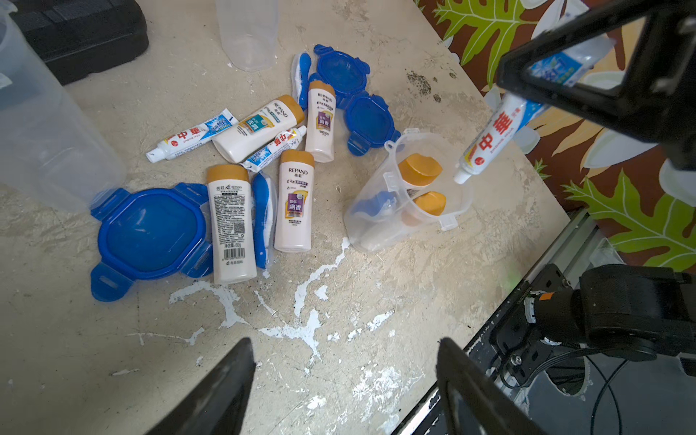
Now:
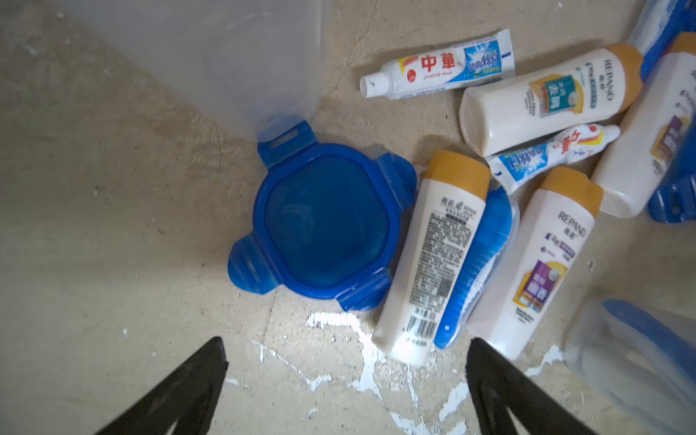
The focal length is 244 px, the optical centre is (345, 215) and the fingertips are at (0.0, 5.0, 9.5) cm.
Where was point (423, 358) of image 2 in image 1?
[249, 272]
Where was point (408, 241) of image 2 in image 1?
[211, 217]
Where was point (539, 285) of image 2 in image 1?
[294, 204]
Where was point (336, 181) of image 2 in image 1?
[152, 208]
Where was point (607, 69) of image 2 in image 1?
[276, 106]
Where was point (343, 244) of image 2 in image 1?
[171, 238]
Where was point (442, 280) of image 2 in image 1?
[234, 224]
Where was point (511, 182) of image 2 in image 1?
[255, 167]
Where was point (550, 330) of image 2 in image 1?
[336, 230]
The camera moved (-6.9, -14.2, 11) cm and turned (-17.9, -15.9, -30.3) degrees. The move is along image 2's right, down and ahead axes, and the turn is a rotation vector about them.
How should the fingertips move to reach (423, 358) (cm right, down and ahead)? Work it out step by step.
In image 1: (249, 272)
Lens distortion: small
Corrected for the turn = (249, 272) rotated by (17.9, 15.9, 30.3) degrees = (324, 161)
Disparity in y = 161 - 358 = -197 px
Pixels from centre = 161 - 215 = -54 px
Depth = (focal length * move down - pixels from centre * move ahead) / disparity = (244 * (-14.2) - (-54) * 11) / (-197) = (-3464.8 - (-594)) / (-197) = -2870.8 / (-197) = 14.6 cm
Right of the camera ≈ 4.7 cm
Down from the camera ≈ 8.0 cm
From the fingertips = (right, down, depth) - fingertips = (4.7, 8.0, 14.6) - (0.0, 5.0, 9.5) = (4.7, 3.0, 5.1) cm
Between the fingers? no
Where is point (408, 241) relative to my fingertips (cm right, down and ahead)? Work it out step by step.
In image 1: (211, 217)
Lens distortion: small
Corrected for the turn = (211, 217) rotated by (17.9, 15.9, 30.3) degrees = (316, 94)
Disparity in y = 94 - 241 = -147 px
Pixels from centre = 94 - 215 = -121 px
Depth = (focal length * move down - pixels from centre * move ahead) / disparity = (244 * (-14.2) - (-121) * 11) / (-147) = (-3464.8 - (-1331)) / (-147) = -2133.8 / (-147) = 14.5 cm
Right of the camera = (x - centre x) * depth / focal length = (408 - 345) * 14.5 / 244 = 3.7 cm
Down from the camera = (y - centre y) * depth / focal length = (241 - 215) * 14.5 / 244 = 1.5 cm
From the fingertips = (right, down, depth) - fingertips = (3.7, 1.5, 14.5) - (0.0, 5.0, 9.5) = (3.7, -3.5, 5.0) cm
Between the fingers? no
